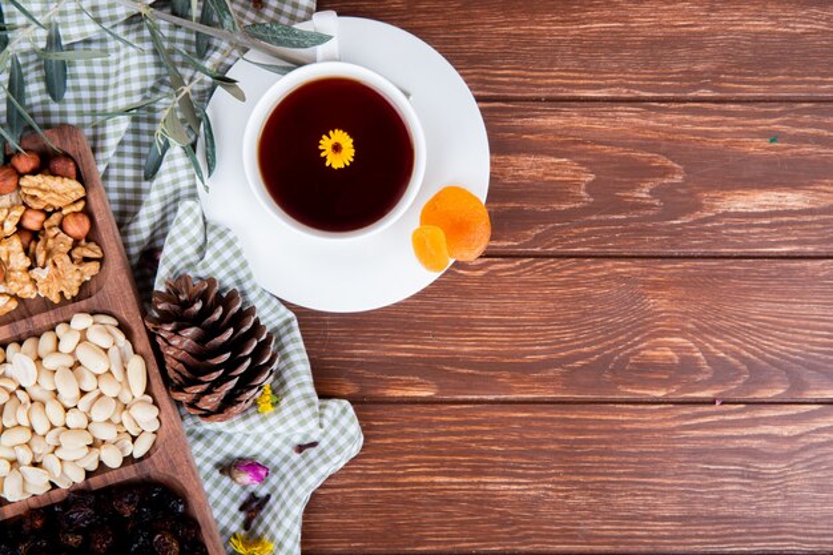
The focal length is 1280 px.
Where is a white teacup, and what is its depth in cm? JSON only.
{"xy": [313, 76], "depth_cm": 65.0}
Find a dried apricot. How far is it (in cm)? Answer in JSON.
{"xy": [459, 221], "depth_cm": 65.4}
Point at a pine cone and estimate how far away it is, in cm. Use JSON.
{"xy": [210, 348], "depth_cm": 65.0}
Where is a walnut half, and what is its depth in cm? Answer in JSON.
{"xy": [49, 192], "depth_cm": 64.5}
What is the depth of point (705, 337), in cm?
72.6
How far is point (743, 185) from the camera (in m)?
0.719
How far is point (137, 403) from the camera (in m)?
0.655
